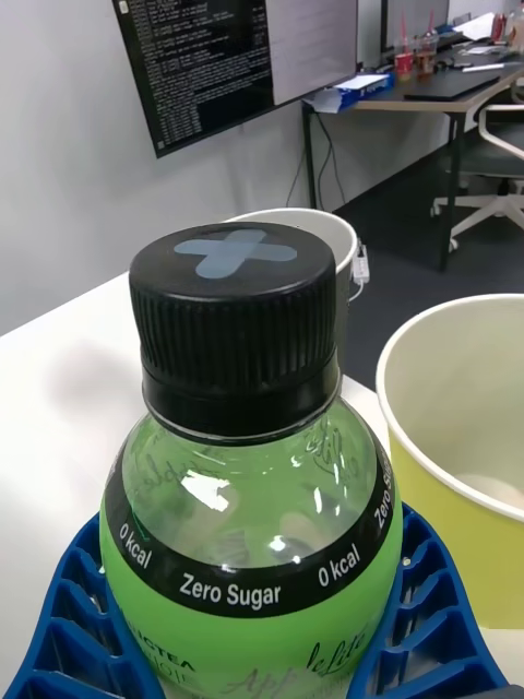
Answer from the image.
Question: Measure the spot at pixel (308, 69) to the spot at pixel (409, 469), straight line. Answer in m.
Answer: around 1.96 metres

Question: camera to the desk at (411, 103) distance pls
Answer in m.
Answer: around 1.70 metres

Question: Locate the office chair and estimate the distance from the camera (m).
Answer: (492, 165), 1.89 metres

